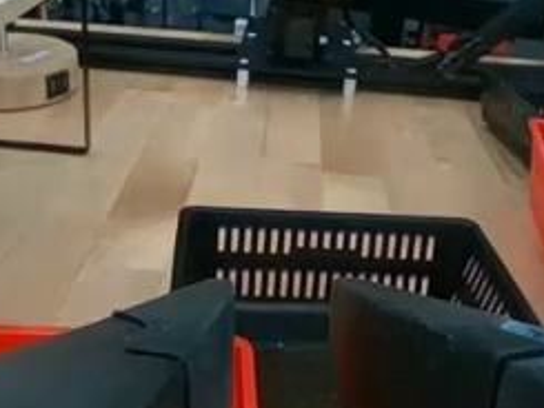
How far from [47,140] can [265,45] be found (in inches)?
11.10

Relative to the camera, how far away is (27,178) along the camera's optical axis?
56.3 centimetres

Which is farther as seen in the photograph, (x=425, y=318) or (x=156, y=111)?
(x=156, y=111)

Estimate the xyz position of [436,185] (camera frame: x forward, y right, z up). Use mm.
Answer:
(618, 137, 16)

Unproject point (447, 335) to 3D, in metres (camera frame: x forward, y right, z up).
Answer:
(0.072, 0.017, -0.013)

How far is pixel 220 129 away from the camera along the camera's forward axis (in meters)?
0.703

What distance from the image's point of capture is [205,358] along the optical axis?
0.074 m

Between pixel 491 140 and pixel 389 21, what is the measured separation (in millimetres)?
448

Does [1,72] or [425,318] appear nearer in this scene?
[425,318]

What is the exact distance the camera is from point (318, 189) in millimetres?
583

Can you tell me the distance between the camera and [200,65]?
0.822 metres

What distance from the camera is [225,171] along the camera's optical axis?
2.008 ft

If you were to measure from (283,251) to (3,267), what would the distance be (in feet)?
0.601

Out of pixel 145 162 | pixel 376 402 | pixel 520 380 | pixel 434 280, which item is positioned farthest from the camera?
pixel 145 162

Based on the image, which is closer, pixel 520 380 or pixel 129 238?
pixel 520 380

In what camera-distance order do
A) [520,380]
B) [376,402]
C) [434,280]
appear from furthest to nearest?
1. [434,280]
2. [376,402]
3. [520,380]

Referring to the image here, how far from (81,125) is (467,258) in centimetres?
40.6

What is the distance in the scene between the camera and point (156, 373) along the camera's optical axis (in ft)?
0.199

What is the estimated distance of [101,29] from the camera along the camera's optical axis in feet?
2.864

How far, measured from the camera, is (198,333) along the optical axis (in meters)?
0.075

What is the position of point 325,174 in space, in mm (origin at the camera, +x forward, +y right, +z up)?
(614, 44, 26)

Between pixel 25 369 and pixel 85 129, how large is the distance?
60.1cm

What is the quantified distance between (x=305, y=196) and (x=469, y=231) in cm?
19.3
